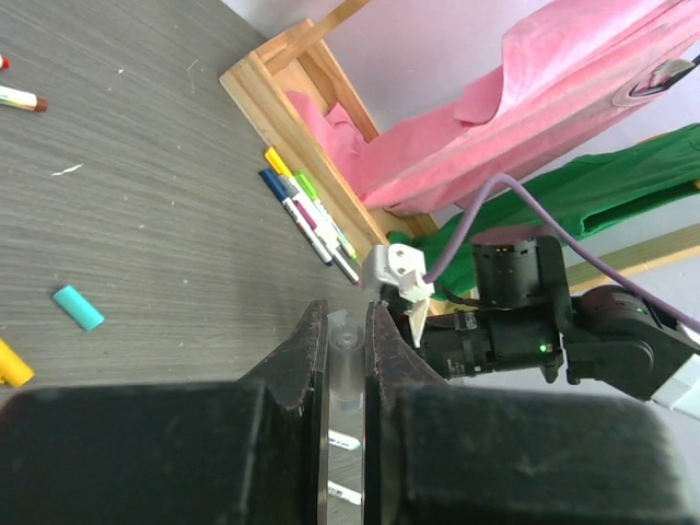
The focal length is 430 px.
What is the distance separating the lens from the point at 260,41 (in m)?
0.592

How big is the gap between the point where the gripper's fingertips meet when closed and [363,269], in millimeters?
193

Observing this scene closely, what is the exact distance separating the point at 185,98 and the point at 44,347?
0.909 ft

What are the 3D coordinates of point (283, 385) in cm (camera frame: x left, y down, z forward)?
(1.2, 2.2, 7.9)

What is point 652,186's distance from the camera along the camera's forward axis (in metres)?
0.474

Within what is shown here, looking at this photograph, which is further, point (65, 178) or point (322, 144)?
point (322, 144)

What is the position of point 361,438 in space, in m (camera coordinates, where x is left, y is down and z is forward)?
(-0.012, 0.190, 0.466)

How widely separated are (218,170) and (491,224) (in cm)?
46.8

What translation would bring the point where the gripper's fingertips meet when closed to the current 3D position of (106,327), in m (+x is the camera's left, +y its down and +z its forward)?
(0.158, 0.025, 0.130)

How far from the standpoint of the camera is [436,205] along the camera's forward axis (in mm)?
745

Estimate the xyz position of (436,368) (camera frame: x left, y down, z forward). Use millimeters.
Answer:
(-72, 86, 355)

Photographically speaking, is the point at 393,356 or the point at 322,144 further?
the point at 322,144

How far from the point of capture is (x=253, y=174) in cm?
47.4

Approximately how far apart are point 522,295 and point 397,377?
0.903 feet

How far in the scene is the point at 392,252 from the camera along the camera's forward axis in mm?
325

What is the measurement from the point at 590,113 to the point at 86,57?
23.90 inches

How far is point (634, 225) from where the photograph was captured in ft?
2.342

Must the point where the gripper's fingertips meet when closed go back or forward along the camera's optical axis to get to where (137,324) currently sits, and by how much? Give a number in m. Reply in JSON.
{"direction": "forward", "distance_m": 0.149}

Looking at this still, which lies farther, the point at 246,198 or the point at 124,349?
the point at 246,198

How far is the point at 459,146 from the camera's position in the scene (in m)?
0.502

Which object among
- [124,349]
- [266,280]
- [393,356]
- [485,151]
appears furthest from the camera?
[485,151]

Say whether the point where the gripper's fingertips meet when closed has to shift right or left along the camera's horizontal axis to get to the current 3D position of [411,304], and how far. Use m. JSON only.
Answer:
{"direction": "right", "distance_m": 0.048}

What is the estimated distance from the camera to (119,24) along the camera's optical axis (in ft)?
1.262

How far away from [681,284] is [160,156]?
771 millimetres

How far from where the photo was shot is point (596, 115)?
61.0 cm

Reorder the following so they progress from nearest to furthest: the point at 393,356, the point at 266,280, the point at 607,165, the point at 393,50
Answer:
the point at 393,356
the point at 266,280
the point at 607,165
the point at 393,50

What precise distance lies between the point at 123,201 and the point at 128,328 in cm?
9.9
